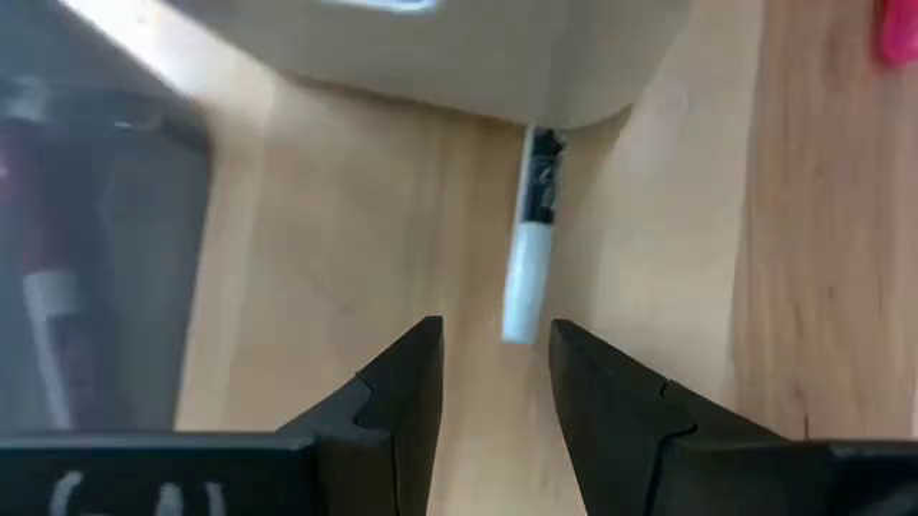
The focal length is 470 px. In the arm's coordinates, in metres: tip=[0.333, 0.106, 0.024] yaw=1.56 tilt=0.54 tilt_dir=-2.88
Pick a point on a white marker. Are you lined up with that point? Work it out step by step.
White marker: at (530, 244)
Spot straight below the gripper: (509, 342)
Error right in the image ≈ 0.007 m
Error up in the image ≈ 0.025 m
Image right, in the arm's axes = (cos(yaw), sin(yaw)) = (cos(1.56), sin(1.56)) = (0.011, 1.000)
Image up, in the arm's axes = (-sin(yaw), cos(yaw)) = (-1.000, 0.011)
Move = error right × image right + error up × image up = 0.007 × (0.011, 1.000) + 0.025 × (-1.000, 0.011) = (-0.025, 0.007) m
Goal = tip + move = (0.333, 0.106) + (-0.025, 0.007) = (0.308, 0.113) m
Distance to move = √((-0.025)² + 0.007²) = 0.026 m
Lined up (within 0.02 m)? 0.026 ≥ 0.02, so no
